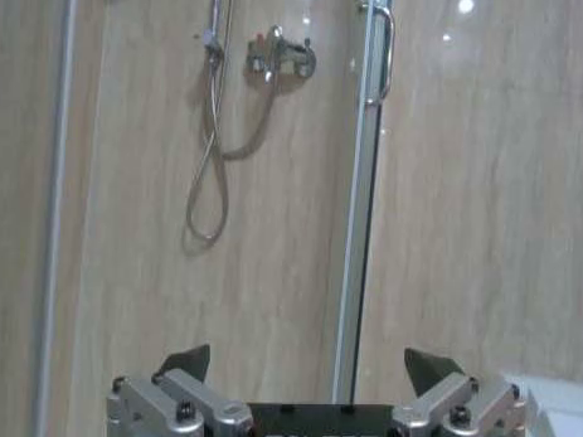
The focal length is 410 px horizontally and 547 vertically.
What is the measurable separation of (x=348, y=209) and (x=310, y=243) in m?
0.407

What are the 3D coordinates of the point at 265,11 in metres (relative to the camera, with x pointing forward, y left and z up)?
(1.244, 0.081, 0.468)

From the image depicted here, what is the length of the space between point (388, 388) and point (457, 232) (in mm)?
391

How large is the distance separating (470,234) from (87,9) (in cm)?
120.1

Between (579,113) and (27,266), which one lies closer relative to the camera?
(27,266)

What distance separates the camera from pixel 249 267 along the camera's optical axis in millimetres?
1214

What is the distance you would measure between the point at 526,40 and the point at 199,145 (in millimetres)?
980

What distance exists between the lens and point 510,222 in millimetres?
1177

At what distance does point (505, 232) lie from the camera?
1.177 metres

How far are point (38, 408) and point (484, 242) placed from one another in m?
1.105

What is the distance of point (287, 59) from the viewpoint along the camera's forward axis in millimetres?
1189

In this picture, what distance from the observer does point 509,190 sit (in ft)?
3.871

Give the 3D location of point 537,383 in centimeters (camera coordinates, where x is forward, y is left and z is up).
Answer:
(101.7, -60.6, -30.6)

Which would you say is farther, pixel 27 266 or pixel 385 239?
pixel 385 239

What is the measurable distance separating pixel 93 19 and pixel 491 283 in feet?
4.255

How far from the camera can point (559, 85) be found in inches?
46.38

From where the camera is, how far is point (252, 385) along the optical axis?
1198 millimetres

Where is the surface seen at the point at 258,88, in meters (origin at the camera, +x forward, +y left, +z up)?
(1.235, 0.100, 0.292)

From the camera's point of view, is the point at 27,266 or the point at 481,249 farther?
the point at 481,249

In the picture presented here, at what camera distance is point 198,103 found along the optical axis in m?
1.244

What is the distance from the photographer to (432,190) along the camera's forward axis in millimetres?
1196
